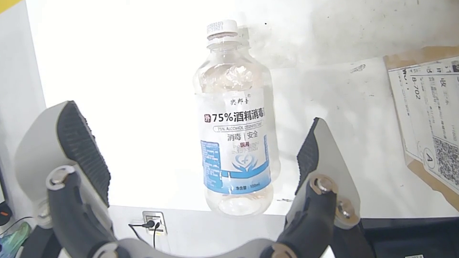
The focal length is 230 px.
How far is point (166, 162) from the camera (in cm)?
29.3
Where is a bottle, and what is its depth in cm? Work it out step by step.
Position in the image: (230, 83)
Endpoints: (226, 20), (245, 215)
Size in pixels = sqrt((245 - 226)^2 + (215 - 20)^2) = 196 px
Actual size: about 17.4 cm
Depth = focal length * actual size / size in pixels = 230 * 17.4 / 196 = 20.4 cm
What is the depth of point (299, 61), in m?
0.221
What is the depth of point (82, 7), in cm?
30.9
